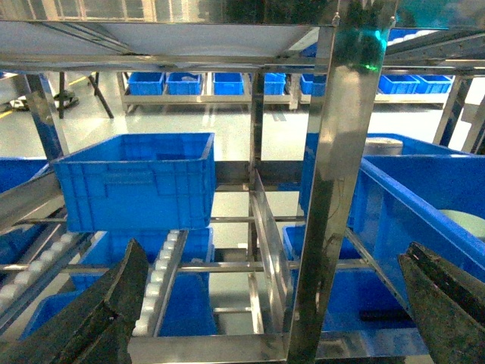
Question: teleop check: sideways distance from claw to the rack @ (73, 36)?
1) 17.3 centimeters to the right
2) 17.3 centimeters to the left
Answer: 2

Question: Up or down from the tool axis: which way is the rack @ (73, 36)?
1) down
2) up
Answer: 2

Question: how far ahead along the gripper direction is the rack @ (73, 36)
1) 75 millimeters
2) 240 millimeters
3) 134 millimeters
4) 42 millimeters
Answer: 2

